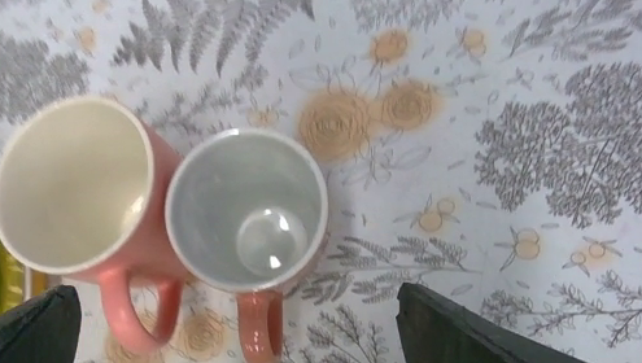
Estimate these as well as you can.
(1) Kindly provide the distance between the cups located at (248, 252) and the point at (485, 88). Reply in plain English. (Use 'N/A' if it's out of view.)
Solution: The segment joining the cups located at (248, 252) and the point at (485, 88) has a length of 15.6 centimeters.
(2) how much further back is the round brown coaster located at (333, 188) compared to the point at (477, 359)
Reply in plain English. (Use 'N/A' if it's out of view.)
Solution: N/A
